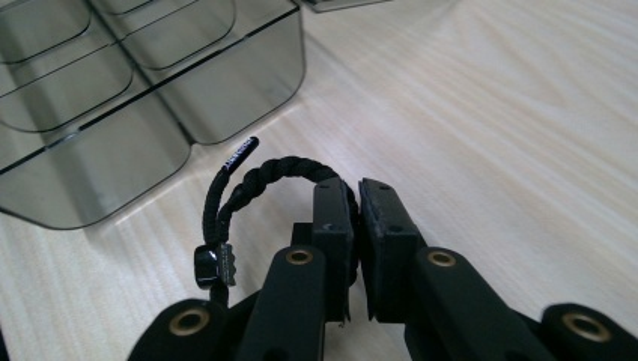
Compute the depth of the spot at 74,239 in camera coordinates. -> 5.3 inches.
Need depth of the spot at 170,23 from the camera. -> 7.6 inches.
Find the distance between the spot at 459,248 and the camera. -> 4.9 inches.
Can you measure the spot at 620,125 to the spot at 261,283? -> 6.6 inches.
What's the camera's distance to the spot at 240,89? -> 5.4 inches.
What distance is the spot at 382,232 from the camera at? -> 2.8 inches.
Depth-wise, the spot at 261,283 or the spot at 620,125: which comes first? -> The spot at 261,283.
